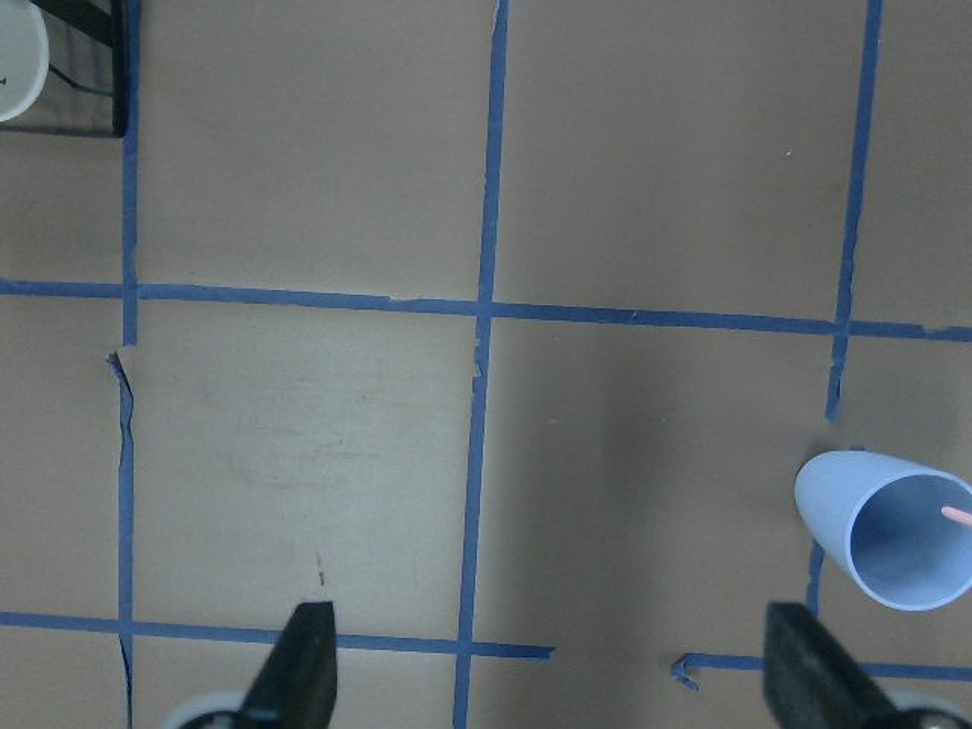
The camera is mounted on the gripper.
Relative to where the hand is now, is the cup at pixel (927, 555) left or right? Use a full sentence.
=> Horizontally, the cup at pixel (927, 555) is offset from the gripper to the right.
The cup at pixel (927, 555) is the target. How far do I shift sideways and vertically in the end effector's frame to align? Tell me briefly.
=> Go 24.7 cm right and 8.4 cm down.
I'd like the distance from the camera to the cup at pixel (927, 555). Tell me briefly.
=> The depth at the cup at pixel (927, 555) is 42.0 cm.
